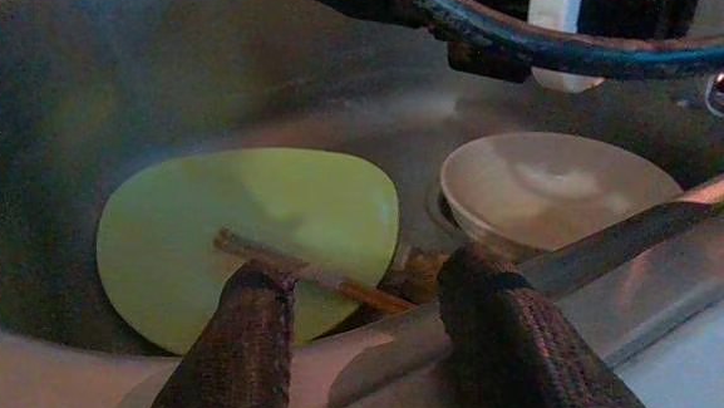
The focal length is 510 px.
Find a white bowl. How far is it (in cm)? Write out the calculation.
Position in the image: (547, 186)
Endpoints: (447, 200), (670, 176)
Size in pixels = sqrt((670 - 447)^2 + (200 - 176)^2) = 224 px
Actual size ≈ 16.3 cm
Distance from the camera = focal length * actual size / size in pixels = 510 * 16.3 / 224 = 37.1 cm
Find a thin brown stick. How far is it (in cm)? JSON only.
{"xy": [309, 273], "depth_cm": 34.7}
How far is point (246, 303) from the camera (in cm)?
8.2
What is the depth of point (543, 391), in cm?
6.4
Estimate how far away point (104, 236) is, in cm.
35.7
